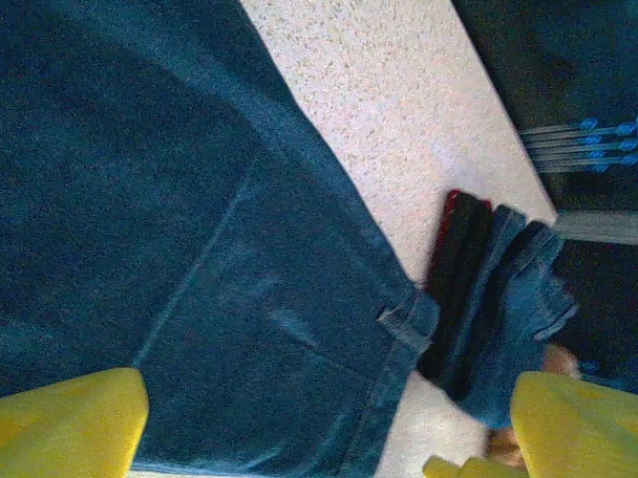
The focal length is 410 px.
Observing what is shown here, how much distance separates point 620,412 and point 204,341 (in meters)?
0.204

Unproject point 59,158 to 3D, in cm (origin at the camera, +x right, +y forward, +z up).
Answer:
(-11.5, 18.0, 3.6)

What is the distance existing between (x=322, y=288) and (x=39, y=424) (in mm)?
232

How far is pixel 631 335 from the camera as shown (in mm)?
659

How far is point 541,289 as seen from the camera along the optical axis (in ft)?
1.549

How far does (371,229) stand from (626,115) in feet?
1.338

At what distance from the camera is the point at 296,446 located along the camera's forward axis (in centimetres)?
27.2

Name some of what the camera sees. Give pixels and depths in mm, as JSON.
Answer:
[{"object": "denim skirt", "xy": [196, 286], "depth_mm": 228}]

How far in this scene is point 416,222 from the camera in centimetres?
41.1

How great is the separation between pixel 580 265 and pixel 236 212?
735 millimetres

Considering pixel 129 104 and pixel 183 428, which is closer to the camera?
pixel 129 104

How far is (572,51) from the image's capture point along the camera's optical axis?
0.442 meters

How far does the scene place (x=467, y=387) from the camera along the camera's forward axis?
1.225 ft

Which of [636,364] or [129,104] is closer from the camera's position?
[129,104]

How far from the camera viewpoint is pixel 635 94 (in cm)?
46.7

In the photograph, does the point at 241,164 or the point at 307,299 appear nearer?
the point at 241,164

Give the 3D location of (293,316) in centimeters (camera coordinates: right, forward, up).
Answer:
(-1.7, 27.4, -5.2)

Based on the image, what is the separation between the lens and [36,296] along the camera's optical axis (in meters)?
0.178
